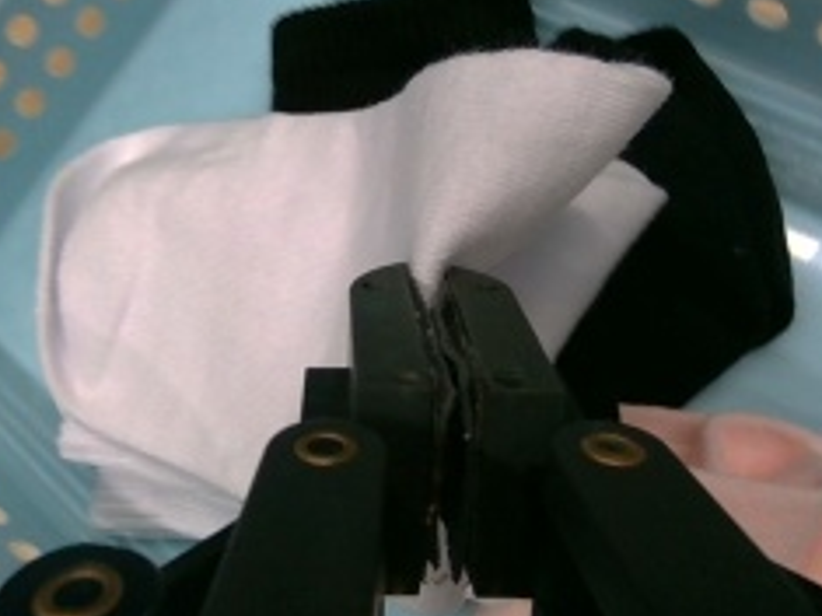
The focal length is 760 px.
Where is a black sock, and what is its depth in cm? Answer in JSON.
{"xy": [355, 43], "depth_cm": 19.5}
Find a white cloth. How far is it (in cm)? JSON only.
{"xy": [218, 218], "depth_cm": 17.6}
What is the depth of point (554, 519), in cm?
6.9
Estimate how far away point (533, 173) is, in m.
0.111
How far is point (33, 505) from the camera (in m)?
0.203
